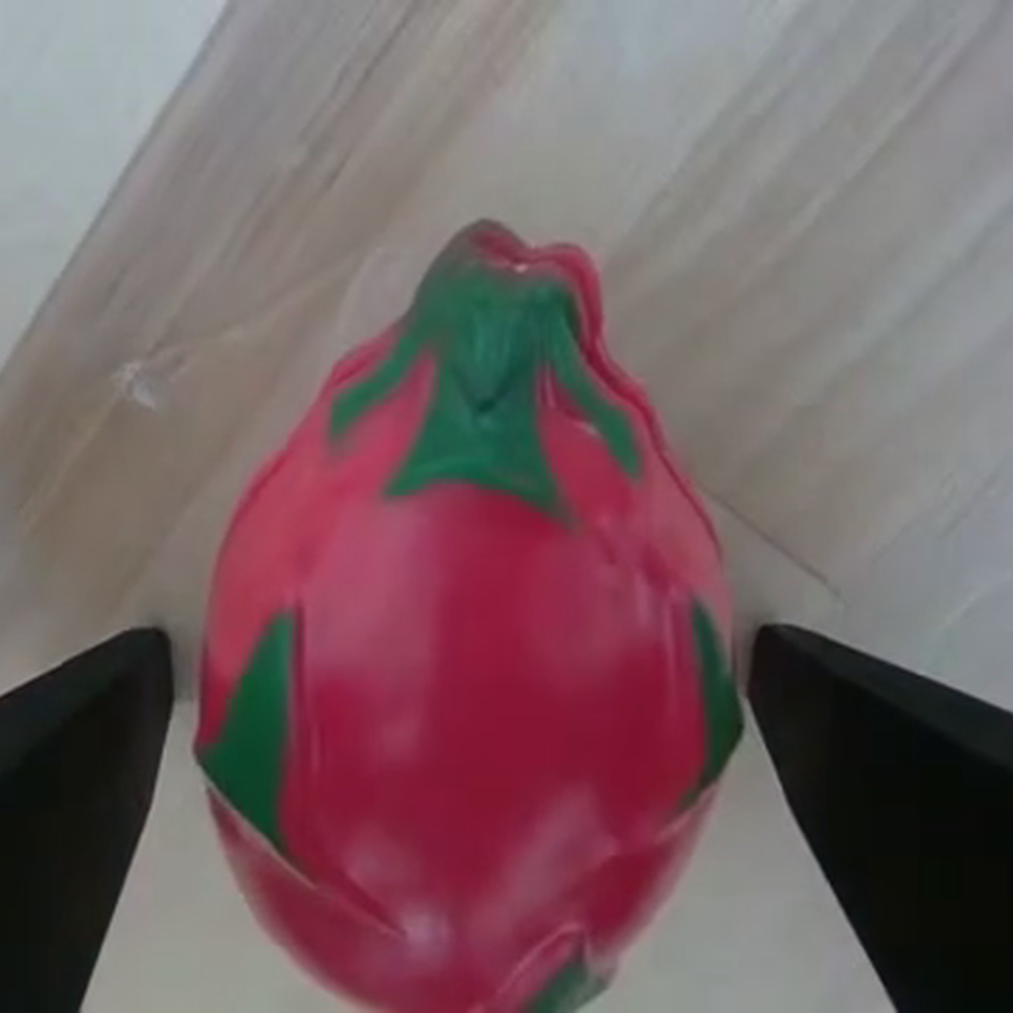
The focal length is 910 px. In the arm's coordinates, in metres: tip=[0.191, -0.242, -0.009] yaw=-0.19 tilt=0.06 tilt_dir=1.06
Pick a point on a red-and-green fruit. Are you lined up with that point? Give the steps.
Red-and-green fruit: at (462, 620)
Going straight down, the gripper lands at: (469, 674)
Offset right in the image ≈ -0.005 m
Offset up in the image ≈ 0.026 m
Image right, in the arm's axes = (cos(yaw), sin(yaw)) = (cos(-0.19), sin(-0.19)) = (0.982, -0.189)
Image up, in the arm's axes = (-sin(yaw), cos(yaw)) = (0.189, 0.982)
Move = offset right * image right + offset up * image up = -0.005 * (0.982, -0.189) + 0.026 * (0.189, 0.982) = (0.000, 0.026) m
Target = tip + move = (0.191, -0.242) + (0.000, 0.026) = (0.191, -0.216) m
Distance to move = sqrt(0.000^2 + 0.026^2) = 0.026 m
Lined up (within 0.02 m)? 0.026 >= 0.02, so no
